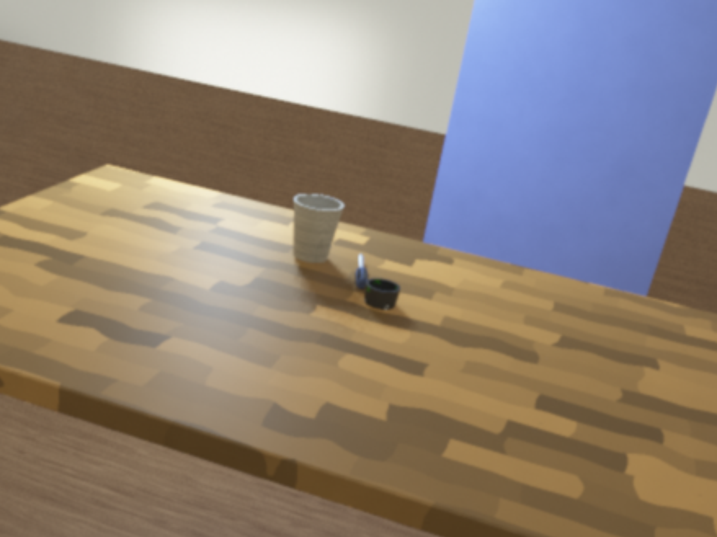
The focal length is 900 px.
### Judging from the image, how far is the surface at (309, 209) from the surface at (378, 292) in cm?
16.1 centimetres

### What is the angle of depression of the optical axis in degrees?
21 degrees

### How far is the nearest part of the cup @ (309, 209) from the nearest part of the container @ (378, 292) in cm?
10.9 centimetres

